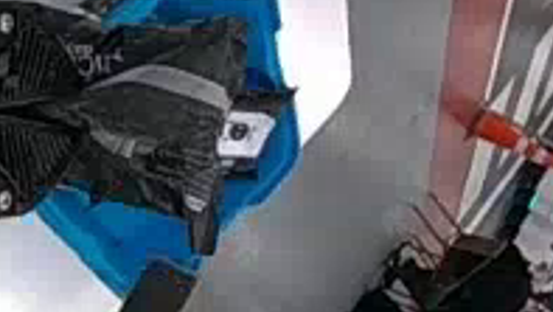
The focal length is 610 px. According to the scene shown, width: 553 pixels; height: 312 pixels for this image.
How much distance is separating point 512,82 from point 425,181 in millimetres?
1348

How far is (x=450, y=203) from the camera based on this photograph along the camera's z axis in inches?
236.64

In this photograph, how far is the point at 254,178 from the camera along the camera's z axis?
654mm

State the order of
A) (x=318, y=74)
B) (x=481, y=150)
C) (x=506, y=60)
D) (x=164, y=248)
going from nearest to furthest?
(x=164, y=248) → (x=318, y=74) → (x=506, y=60) → (x=481, y=150)

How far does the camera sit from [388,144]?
3.77 metres

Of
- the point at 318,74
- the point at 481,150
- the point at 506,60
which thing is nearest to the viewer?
the point at 318,74

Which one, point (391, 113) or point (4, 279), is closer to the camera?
point (4, 279)

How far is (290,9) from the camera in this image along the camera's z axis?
2.103 ft

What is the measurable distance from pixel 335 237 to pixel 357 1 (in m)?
1.79

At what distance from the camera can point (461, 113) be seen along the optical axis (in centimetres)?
469.5

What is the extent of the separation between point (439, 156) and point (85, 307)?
4.41m

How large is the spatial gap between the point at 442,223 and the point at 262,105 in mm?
5781

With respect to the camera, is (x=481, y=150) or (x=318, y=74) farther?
(x=481, y=150)

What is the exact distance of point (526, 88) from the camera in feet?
19.17

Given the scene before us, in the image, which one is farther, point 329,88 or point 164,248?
point 329,88

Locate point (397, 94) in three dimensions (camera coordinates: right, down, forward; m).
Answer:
(0.683, -0.355, 3.432)

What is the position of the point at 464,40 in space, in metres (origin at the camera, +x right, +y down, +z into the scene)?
(1.202, -0.741, 3.847)

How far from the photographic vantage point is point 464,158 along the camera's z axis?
18.081ft

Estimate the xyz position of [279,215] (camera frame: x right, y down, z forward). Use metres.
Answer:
(0.014, 0.286, 3.039)

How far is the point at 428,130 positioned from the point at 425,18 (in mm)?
1215

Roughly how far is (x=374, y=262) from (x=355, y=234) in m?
0.87

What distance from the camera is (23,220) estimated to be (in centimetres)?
50.3

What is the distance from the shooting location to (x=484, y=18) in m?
3.94
